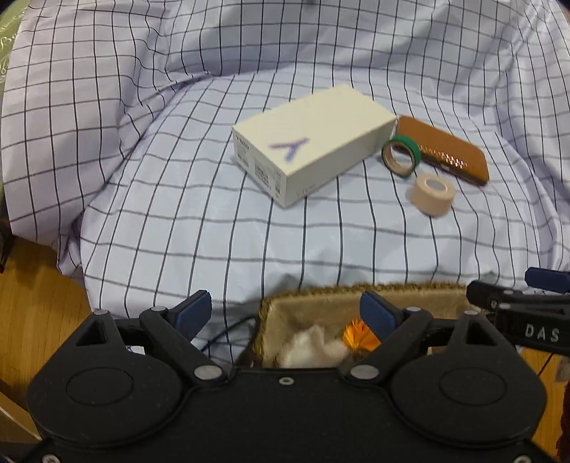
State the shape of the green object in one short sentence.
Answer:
It is shaped like a ring.
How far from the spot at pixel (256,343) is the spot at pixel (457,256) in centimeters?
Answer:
21.8 centimeters
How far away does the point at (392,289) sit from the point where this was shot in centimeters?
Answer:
22.8 centimeters
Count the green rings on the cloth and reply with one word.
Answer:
One
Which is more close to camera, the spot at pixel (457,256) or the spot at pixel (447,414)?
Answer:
the spot at pixel (447,414)
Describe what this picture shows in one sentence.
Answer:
A black gripper reaches over a white cloth with a dark grid pattern, on which a pale box, a brown block, a green ring and a small tan round object sit near an open container holding white and orange items.
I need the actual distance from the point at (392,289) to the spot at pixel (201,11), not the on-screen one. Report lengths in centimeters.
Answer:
50.0 centimeters
